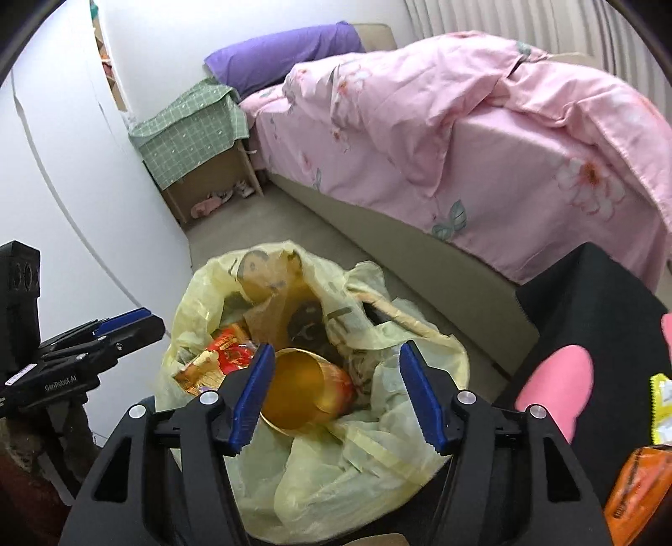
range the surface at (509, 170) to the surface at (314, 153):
0.675 m
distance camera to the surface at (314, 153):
0.811 m
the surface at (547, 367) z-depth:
0.120 m
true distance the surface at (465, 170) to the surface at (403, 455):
0.411 m
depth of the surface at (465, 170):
0.361 m
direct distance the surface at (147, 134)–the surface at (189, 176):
0.505 m
